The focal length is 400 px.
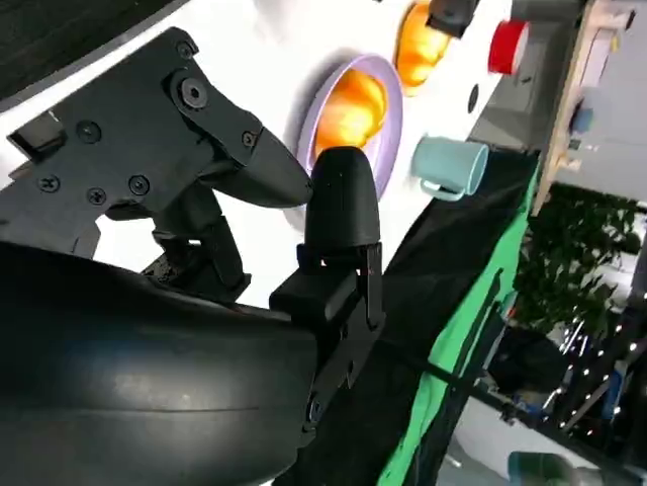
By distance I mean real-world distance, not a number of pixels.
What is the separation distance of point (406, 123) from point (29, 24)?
69.2 cm

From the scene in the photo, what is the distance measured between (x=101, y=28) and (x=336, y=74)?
0.693 meters

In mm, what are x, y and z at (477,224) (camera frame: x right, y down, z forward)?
(407, -60, 1047)

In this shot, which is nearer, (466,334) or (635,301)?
(466,334)

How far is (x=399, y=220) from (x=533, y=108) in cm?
175.2

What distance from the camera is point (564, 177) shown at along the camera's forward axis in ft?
7.461

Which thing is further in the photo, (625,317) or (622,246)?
(625,317)

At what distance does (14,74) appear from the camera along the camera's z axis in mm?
707

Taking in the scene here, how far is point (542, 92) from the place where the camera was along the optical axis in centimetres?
191.4

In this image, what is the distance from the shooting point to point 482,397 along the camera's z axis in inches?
31.76

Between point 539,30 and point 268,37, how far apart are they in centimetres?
197.6

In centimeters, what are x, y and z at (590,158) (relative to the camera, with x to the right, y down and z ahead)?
(144.0, -47.9, 211.5)

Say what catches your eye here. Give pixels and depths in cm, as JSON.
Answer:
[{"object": "lavender plate", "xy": [396, 120], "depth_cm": 47.5}, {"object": "orange-and-white striped bread", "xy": [354, 106], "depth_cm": 36.1}, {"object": "teal mug", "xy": [451, 167], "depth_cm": 59.4}]

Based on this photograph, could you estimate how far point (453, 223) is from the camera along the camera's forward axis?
42.51 inches

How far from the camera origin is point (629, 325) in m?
4.221

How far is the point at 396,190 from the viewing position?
23.83 inches

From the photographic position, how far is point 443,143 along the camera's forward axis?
1.990 feet

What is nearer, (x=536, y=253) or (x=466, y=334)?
(x=466, y=334)
